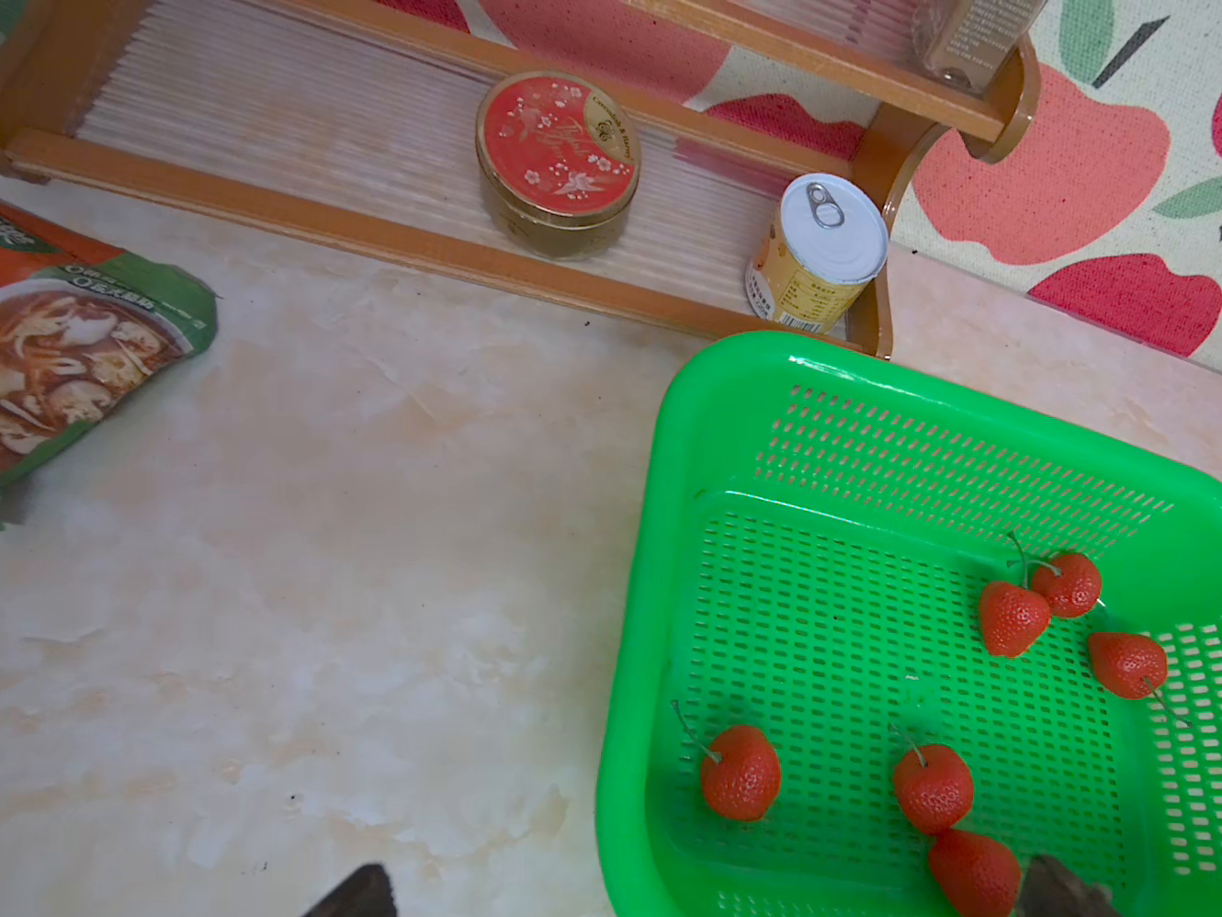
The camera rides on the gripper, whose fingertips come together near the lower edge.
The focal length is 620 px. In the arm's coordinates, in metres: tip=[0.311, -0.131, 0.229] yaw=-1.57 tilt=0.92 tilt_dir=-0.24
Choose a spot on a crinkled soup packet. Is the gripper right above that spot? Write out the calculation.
Crinkled soup packet: pixel (2, 323)
Where the gripper would land: (558, 850)
Offset right in the picture ≈ -0.261 m
Offset up in the picture ≈ 0.199 m
Picture right, in the arm's axes = (cos(yaw), sin(yaw)) = (cos(-1.57), sin(-1.57)) = (0.001, -1.000)
Picture up, in the arm's axes = (-sin(yaw), cos(yaw)) = (1.000, 0.001)
Move = offset right × picture right + offset up × picture up = -0.261 × (0.001, -1.000) + 0.199 × (1.000, 0.001) = (0.199, 0.261) m
New position = tip + move = (0.311, -0.131) + (0.199, 0.261) = (0.510, 0.130) m
Distance to move = √(0.199² + 0.261²) = 0.328 m
Lined up (within 0.02 m)? 0.328 ≥ 0.02, so no
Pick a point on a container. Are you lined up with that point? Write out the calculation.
Container: pixel (559, 151)
Where the gripper would land: (558, 850)
Offset right in the picture ≈ -0.037 m
Offset up in the picture ≈ 0.357 m
Picture right, in the arm's axes = (cos(yaw), sin(yaw)) = (cos(-1.57), sin(-1.57)) = (0.001, -1.000)
Picture up, in the arm's axes = (-sin(yaw), cos(yaw)) = (1.000, 0.001)
Move = offset right × picture right + offset up × picture up = -0.037 × (0.001, -1.000) + 0.357 × (1.000, 0.001) = (0.357, 0.037) m
New position = tip + move = (0.311, -0.131) + (0.357, 0.037) = (0.668, -0.094) m
Distance to move = √(0.357² + 0.037²) = 0.359 m
Lined up (within 0.02 m)? 0.359 ≥ 0.02, so no
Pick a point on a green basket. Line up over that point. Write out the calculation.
Green basket: pixel (847, 480)
Where the gripper would land: (558, 850)
Offset right in the picture ≈ 0.145 m
Offset up in the picture ≈ 0.182 m
Picture right, in the arm's axes = (cos(yaw), sin(yaw)) = (cos(-1.57), sin(-1.57)) = (0.001, -1.000)
Picture up, in the arm's axes = (-sin(yaw), cos(yaw)) = (1.000, 0.001)
Move = offset right × picture right + offset up × picture up = 0.145 × (0.001, -1.000) + 0.182 × (1.000, 0.001) = (0.182, -0.145) m
New position = tip + move = (0.311, -0.131) + (0.182, -0.145) = (0.493, -0.276) m
Distance to move = √(0.182² + (-0.145)²) = 0.233 m
Already lined up (within 0.02 m)? 0.233 ≥ 0.02, so no
